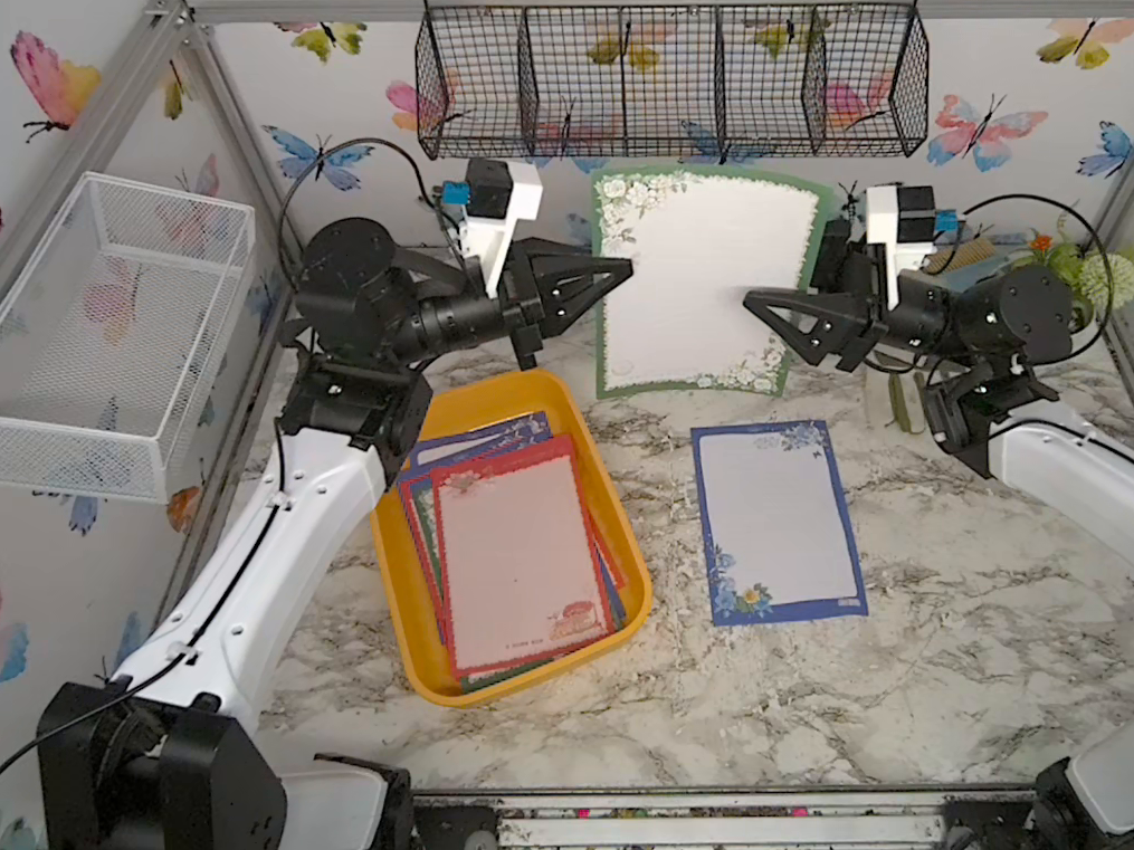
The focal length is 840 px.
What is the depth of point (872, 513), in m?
0.973
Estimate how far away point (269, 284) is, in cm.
122.4
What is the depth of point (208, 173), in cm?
106.5
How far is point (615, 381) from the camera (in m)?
0.734
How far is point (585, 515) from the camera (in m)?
0.949
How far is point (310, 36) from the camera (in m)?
1.007
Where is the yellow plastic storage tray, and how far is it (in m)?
(535, 394), 0.993 m
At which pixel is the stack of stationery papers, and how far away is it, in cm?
(503, 499), 97.3 cm
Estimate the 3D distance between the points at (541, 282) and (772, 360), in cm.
22.9
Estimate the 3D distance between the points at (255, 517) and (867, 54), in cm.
81.7
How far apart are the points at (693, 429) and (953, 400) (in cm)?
44.3
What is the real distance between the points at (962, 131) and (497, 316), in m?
0.781
